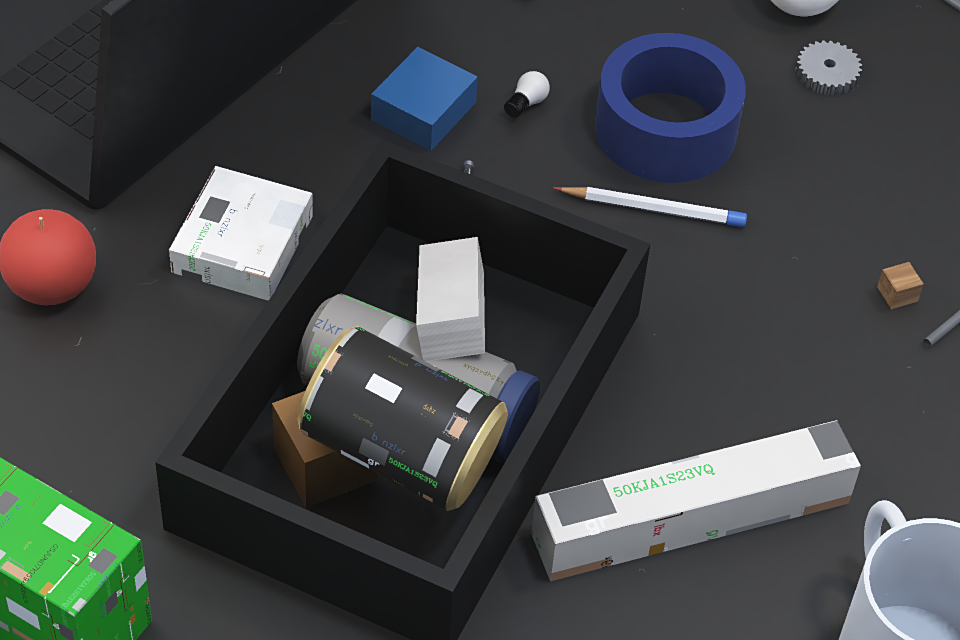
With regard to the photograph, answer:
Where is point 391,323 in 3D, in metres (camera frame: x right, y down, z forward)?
(-0.057, 0.002, 1.419)

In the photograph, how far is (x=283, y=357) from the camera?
4.750 ft

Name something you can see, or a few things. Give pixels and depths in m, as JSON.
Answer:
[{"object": "block", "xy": [900, 285], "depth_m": 1.516}]

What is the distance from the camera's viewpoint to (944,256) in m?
1.56

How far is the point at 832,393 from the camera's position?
148.3 cm

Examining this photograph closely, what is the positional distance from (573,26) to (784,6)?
0.530ft

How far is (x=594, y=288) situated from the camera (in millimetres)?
1499

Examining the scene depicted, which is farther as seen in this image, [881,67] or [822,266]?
[881,67]

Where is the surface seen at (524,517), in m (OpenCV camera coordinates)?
(0.028, 0.126, 1.406)

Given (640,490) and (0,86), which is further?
(0,86)

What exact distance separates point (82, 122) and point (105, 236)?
100 millimetres

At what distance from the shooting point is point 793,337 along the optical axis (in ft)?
4.96

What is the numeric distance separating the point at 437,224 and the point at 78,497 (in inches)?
12.33

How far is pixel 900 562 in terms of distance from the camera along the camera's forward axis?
1334mm

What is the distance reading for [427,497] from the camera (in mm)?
1326

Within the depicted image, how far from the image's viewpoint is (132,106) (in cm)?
148.0

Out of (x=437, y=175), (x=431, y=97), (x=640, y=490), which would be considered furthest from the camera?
(x=431, y=97)

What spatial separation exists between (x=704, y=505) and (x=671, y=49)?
39.8 centimetres
